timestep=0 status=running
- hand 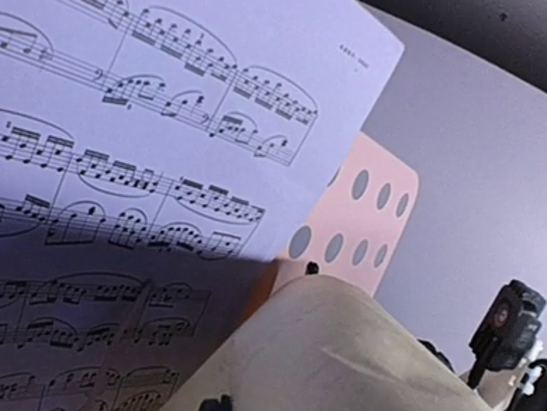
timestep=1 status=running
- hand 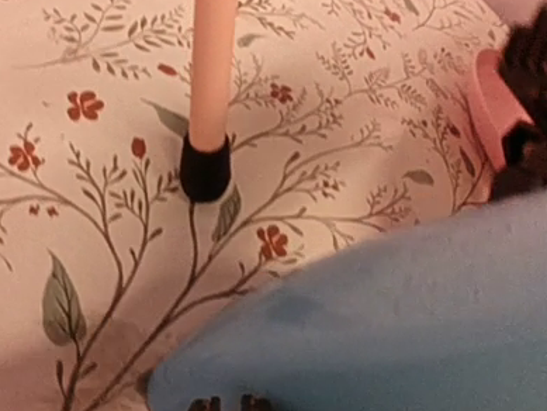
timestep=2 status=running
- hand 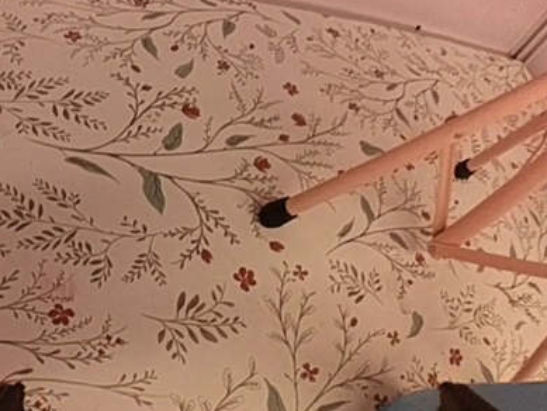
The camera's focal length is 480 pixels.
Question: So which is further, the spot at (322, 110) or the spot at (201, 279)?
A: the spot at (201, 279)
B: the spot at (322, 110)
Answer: B: the spot at (322, 110)

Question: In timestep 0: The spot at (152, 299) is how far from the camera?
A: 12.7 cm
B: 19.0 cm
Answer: B: 19.0 cm

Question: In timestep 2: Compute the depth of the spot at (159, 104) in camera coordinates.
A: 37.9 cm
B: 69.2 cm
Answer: A: 37.9 cm

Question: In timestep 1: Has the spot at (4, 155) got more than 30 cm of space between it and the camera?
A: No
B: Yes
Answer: A: No

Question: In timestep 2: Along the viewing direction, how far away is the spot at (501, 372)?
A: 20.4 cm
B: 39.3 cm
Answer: B: 39.3 cm

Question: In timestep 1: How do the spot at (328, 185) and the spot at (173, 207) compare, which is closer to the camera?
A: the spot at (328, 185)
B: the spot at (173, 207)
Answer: B: the spot at (173, 207)

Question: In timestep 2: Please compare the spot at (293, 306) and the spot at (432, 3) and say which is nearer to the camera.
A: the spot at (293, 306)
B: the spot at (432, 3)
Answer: A: the spot at (293, 306)

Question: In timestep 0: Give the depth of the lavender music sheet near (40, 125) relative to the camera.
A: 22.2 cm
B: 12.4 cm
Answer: B: 12.4 cm

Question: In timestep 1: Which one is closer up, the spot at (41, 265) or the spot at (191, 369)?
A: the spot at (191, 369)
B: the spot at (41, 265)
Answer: A: the spot at (191, 369)

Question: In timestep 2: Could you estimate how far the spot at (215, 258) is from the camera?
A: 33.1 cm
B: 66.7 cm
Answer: A: 33.1 cm

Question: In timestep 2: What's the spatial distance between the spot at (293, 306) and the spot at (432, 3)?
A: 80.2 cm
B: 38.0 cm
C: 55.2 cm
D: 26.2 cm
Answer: C: 55.2 cm

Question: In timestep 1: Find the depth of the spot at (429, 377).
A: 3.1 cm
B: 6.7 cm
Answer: B: 6.7 cm

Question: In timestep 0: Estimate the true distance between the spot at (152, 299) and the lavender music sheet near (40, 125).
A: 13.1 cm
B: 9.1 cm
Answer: B: 9.1 cm

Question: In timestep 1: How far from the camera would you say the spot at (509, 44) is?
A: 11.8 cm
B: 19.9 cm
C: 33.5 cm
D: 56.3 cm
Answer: A: 11.8 cm

